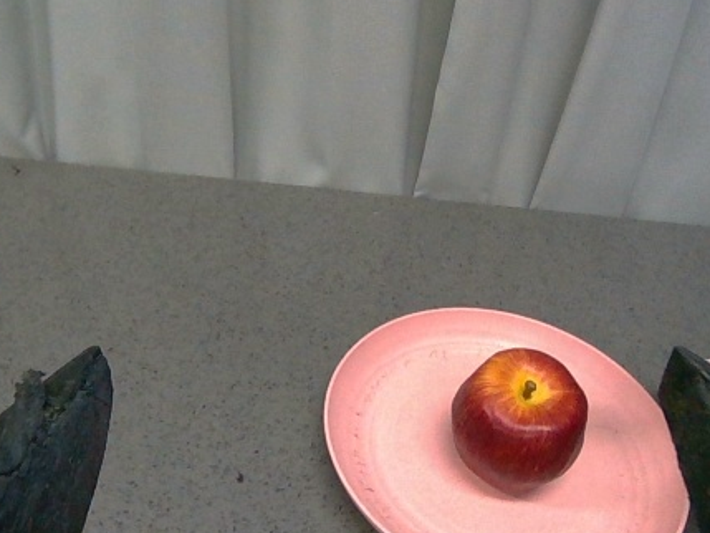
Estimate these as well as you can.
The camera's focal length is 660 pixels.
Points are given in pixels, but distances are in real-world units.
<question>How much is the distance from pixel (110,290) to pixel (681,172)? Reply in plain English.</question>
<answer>Pixel (110,290) and pixel (681,172) are 58.5cm apart.</answer>
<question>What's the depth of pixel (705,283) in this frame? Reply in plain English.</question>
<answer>Measured from the camera, pixel (705,283) is 64.5cm away.</answer>
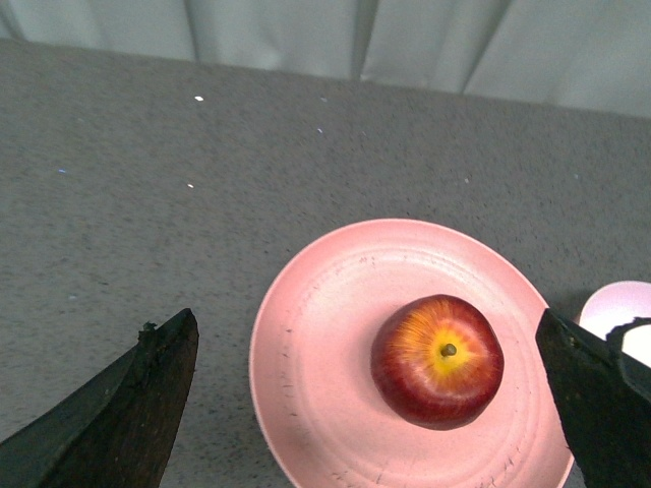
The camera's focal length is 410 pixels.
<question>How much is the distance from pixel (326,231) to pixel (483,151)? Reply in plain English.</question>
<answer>Pixel (326,231) and pixel (483,151) are 21.5cm apart.</answer>
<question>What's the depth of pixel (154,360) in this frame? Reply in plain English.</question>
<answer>Measured from the camera, pixel (154,360) is 7.9cm away.</answer>
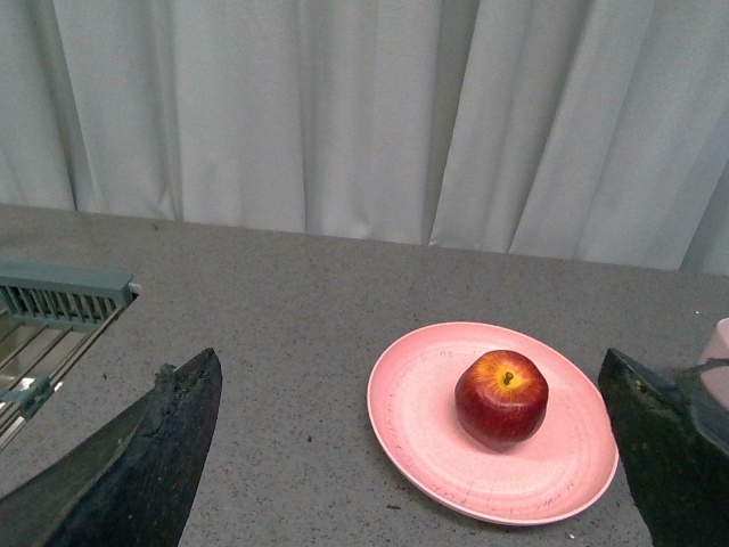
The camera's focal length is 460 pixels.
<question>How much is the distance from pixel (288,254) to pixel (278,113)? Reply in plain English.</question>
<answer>Pixel (288,254) and pixel (278,113) are 20.4cm apart.</answer>
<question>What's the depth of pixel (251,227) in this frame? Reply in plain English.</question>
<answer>Measured from the camera, pixel (251,227) is 75.9cm away.</answer>
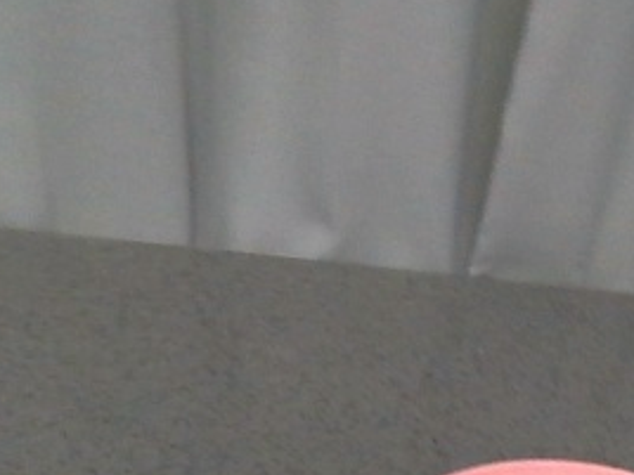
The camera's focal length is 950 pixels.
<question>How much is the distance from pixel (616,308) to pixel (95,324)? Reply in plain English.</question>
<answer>Pixel (616,308) and pixel (95,324) are 35.2cm apart.</answer>
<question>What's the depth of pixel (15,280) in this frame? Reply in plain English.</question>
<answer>Measured from the camera, pixel (15,280) is 65.0cm away.</answer>
